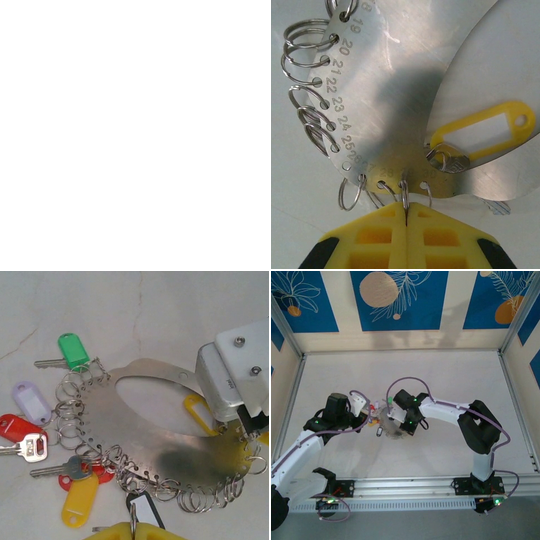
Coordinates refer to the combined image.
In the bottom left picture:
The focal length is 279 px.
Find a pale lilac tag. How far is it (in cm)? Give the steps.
Position in the image: (30, 400)
Edge pixels: (21, 410), (42, 396)
Size in pixels = sqrt((42 - 21)**2 + (410 - 396)**2) = 25 px
True size ~ 2.3 cm
Distance from the camera = focal length * true size / size in pixels = 279 * 2.3 / 25 = 25.7 cm
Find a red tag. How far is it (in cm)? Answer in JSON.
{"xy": [10, 426], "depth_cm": 24.2}
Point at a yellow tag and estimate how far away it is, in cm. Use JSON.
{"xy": [80, 499], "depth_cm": 22.8}
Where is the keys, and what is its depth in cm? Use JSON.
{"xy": [21, 450], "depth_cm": 24.1}
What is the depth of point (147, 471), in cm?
24.4
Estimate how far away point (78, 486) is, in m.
0.231
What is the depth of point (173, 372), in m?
0.288
